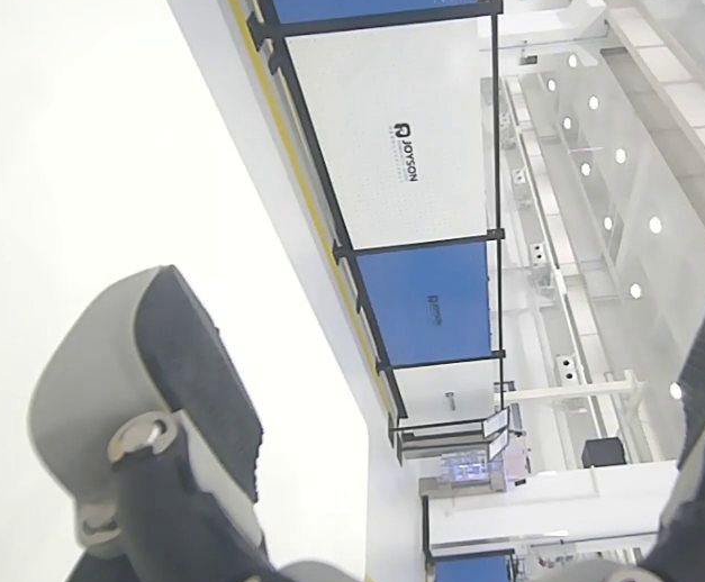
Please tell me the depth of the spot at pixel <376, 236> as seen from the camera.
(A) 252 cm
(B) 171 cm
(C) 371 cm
A

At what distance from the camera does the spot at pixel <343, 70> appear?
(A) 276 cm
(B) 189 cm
B

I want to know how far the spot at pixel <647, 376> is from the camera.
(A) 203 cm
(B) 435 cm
B

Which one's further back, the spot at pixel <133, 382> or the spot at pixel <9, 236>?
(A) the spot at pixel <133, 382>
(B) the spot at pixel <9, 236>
B

